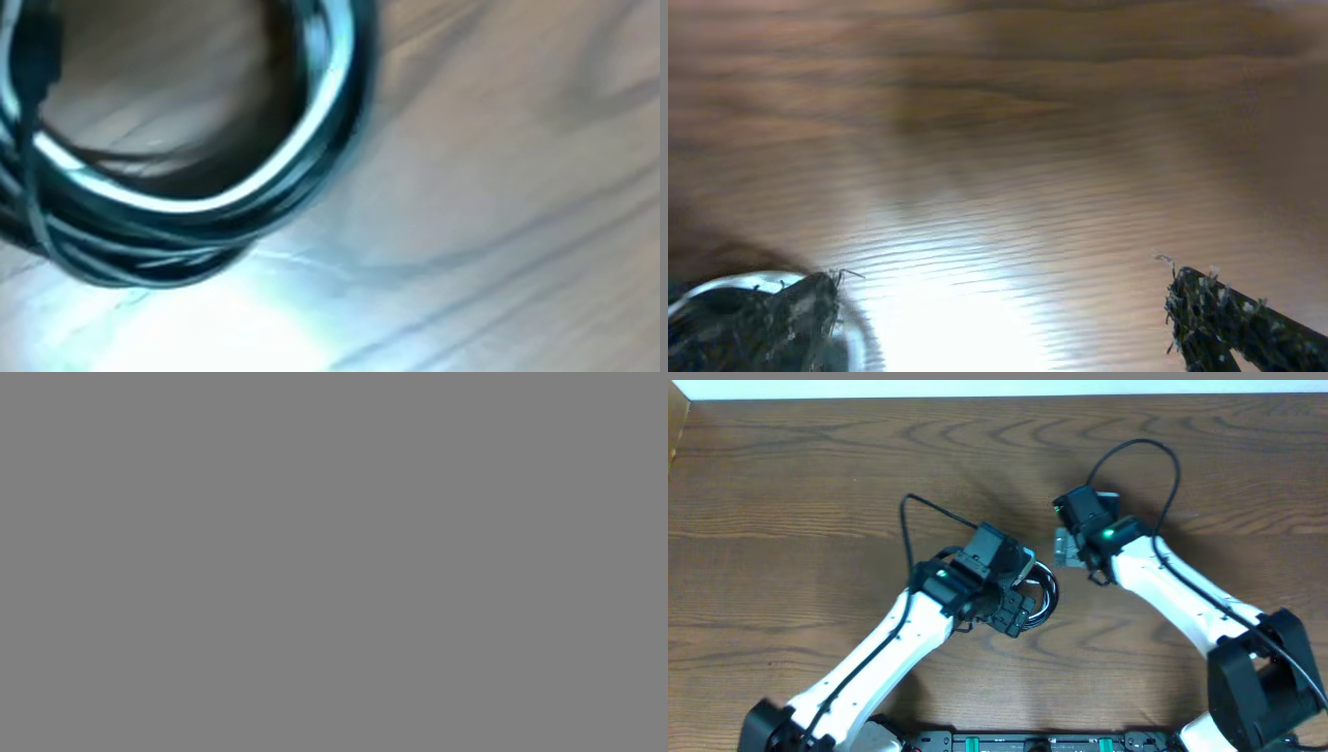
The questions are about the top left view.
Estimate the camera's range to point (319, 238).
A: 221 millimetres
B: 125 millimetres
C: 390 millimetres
A: 221 millimetres
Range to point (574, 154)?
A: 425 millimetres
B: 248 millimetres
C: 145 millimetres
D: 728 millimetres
B: 248 millimetres
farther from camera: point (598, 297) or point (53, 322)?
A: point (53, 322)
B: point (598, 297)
B: point (598, 297)
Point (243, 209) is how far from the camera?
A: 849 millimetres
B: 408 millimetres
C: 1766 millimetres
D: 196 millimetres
D: 196 millimetres
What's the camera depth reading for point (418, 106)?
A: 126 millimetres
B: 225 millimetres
B: 225 millimetres
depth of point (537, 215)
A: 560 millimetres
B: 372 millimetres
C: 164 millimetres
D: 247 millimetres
D: 247 millimetres
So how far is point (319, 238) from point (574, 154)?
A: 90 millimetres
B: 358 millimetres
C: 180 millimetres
A: 90 millimetres
